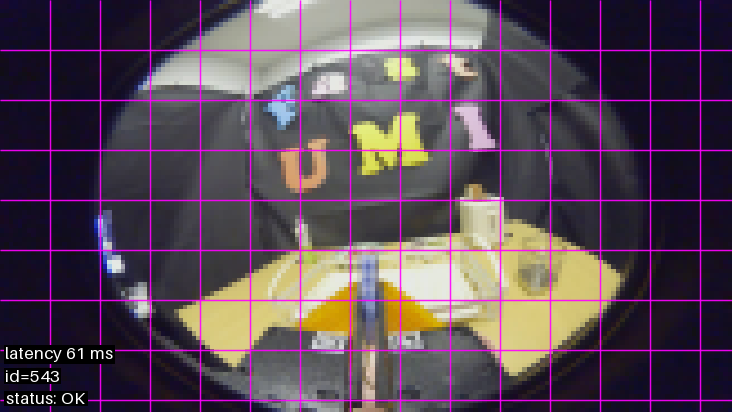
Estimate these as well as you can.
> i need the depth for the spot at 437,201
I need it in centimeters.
Approx. 82.4 cm
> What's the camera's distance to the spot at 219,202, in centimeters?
Approx. 78.4 cm
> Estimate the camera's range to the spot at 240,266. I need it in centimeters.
Approx. 82.2 cm
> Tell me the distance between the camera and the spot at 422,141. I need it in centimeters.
Approx. 81.8 cm
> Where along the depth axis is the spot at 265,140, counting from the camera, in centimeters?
Approx. 98.1 cm
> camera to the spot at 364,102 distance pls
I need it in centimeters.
Approx. 85.4 cm
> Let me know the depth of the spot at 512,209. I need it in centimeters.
Approx. 73.1 cm
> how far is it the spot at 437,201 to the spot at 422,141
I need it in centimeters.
Approx. 34.4 cm
